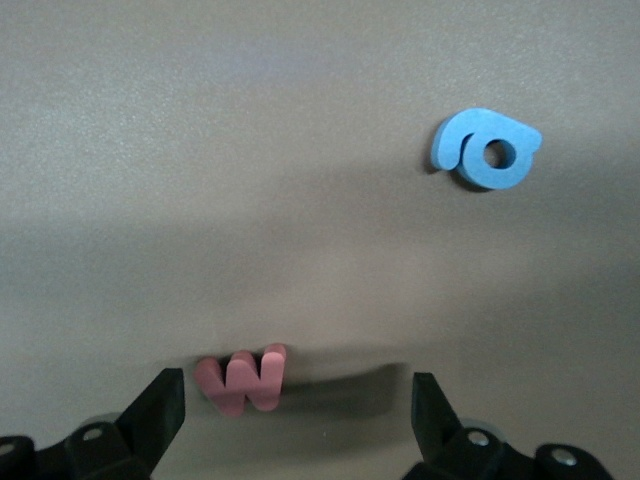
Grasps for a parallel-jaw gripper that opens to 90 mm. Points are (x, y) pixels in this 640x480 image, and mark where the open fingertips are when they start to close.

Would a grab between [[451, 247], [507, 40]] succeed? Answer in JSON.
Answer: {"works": true}

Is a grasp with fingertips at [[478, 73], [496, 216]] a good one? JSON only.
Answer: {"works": true}

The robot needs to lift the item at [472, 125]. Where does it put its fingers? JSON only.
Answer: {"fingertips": [[462, 213], [497, 80]]}

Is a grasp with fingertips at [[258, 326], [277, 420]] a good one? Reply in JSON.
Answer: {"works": true}

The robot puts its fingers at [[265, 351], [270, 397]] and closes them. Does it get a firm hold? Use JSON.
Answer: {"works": false, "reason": "too_narrow"}

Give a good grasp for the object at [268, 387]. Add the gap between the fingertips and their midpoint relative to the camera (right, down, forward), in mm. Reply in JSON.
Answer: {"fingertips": [[232, 325], [262, 428]], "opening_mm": 47, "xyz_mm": [-30, 54, 154]}

